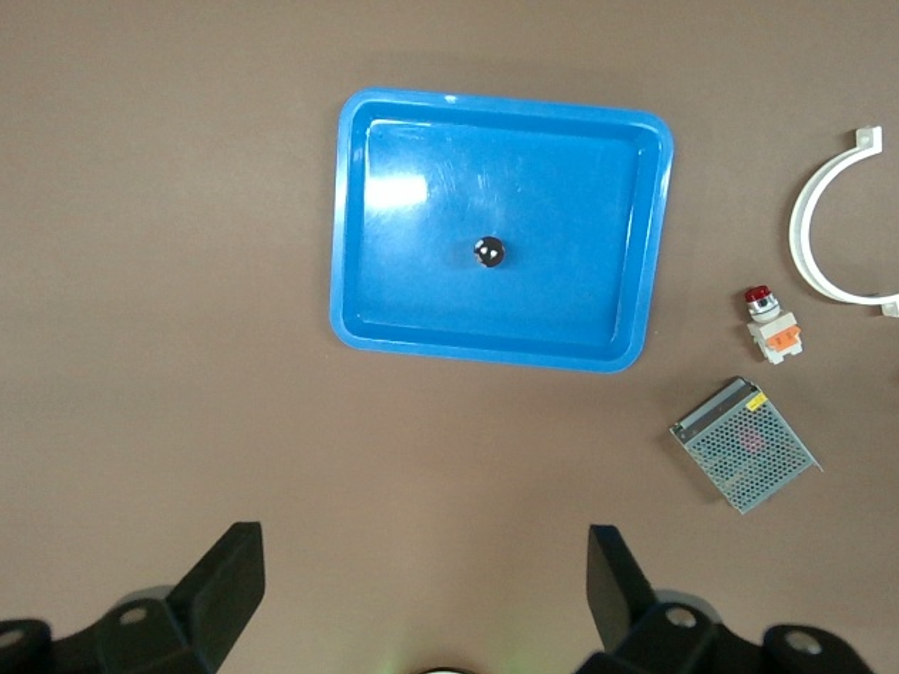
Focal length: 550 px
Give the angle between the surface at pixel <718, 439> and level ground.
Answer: roughly 1 deg
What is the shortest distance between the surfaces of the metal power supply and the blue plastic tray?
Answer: roughly 95 mm
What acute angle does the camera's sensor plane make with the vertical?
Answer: roughly 79 deg
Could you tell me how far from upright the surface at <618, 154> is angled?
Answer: roughly 89 deg
